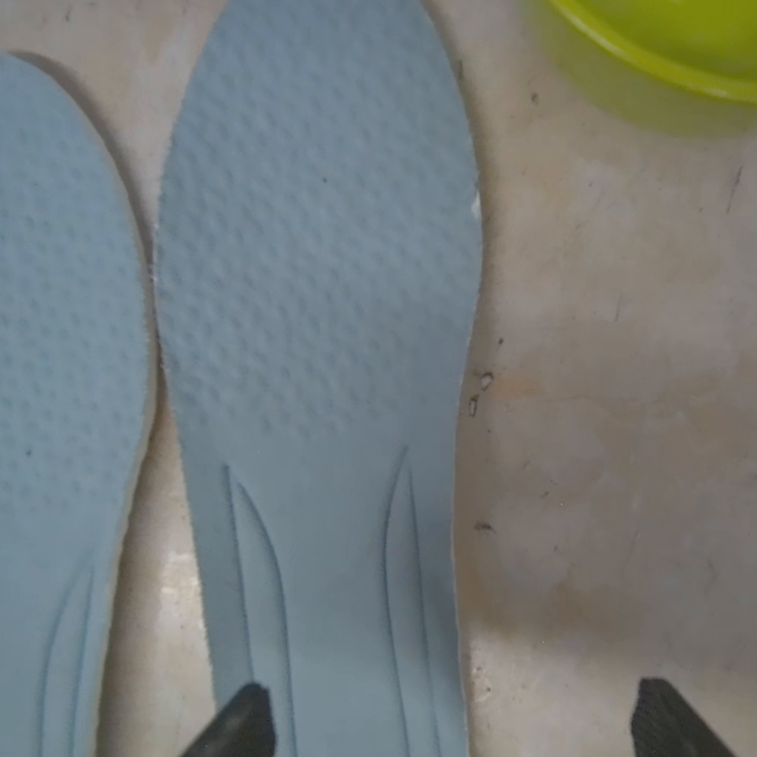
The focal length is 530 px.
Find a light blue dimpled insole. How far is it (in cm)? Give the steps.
Pixel: (320, 224)
Edge pixels: (169, 387), (459, 387)
Size in the image = 459 - 169 = 290 px
True size ≈ 7.4 cm
Distance = focal length * true size / size in the image = 530 * 7.4 / 290 = 13.5 cm
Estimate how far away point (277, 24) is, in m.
0.13
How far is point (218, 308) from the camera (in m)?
0.13
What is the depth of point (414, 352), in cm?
13.4
